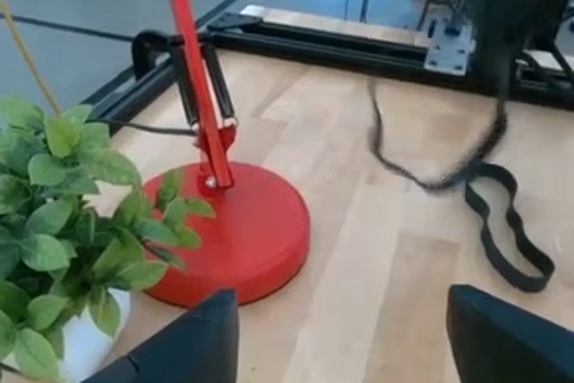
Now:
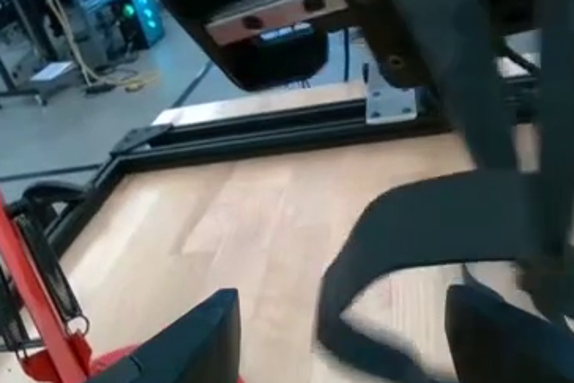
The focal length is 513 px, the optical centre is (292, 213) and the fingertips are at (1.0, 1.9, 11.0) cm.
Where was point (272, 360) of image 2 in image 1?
[320, 200]
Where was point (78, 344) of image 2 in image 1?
[226, 134]
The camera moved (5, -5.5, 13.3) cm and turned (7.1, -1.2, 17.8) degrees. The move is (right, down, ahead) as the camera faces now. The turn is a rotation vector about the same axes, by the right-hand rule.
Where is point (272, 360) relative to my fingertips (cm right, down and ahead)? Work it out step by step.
Match in image 1: (320, 200)
Lens distortion: small
Without the rotation = (320, 200) rotated by (-7.1, 1.2, -17.8) degrees = (335, 253)
Parallax in y = 253 - 360 = -107 px
Pixels from centre = 253 - 213 = 40 px
Depth = (focal length * move down - pixels from centre * move ahead) / parallax = (513 * (-5.5) - 40 * 13.3) / (-107) = (-2821.5 - 532) / (-107) = -3353.5 / (-107) = 31.3 cm
Right of the camera = (x - centre x) * depth / focal length = (272 - 292) * 31.3 / 513 = -1.2 cm
Down from the camera = (y - centre y) * depth / focal length = (360 - 213) * 31.3 / 513 = 9.0 cm
Offset = (right, down, depth) - fingertips = (-1.2, 9.0, 31.3) - (1.0, 1.9, 11.0) = (-2.2, 7.1, 20.3) cm
Would closing now pinch that exact spot? no
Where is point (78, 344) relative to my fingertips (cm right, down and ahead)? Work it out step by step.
Match in image 1: (226, 134)
Lens distortion: small
Without the rotation = (226, 134) rotated by (-7.1, 1.2, -17.8) degrees = (226, 219)
Parallax in x = 226 - 78 = 148 px
Pixels from centre = 226 - 292 = -66 px
Depth = (focal length * move right - pixels from centre * move ahead) / parallax = (513 * 5 - (-66) * 13.3) / 148 = (2565 - (-877.8)) / 148 = 3442.8 / 148 = 23.3 cm
Right of the camera = (x - centre x) * depth / focal length = (78 - 292) * 23.3 / 513 = -9.7 cm
Down from the camera = (y - centre y) * depth / focal length = (344 - 213) * 23.3 / 513 = 5.9 cm
Offset = (right, down, depth) - fingertips = (-9.7, 5.9, 23.3) - (1.0, 1.9, 11.0) = (-10.7, 4.0, 12.3) cm
Would closing now pinch that exact spot? no
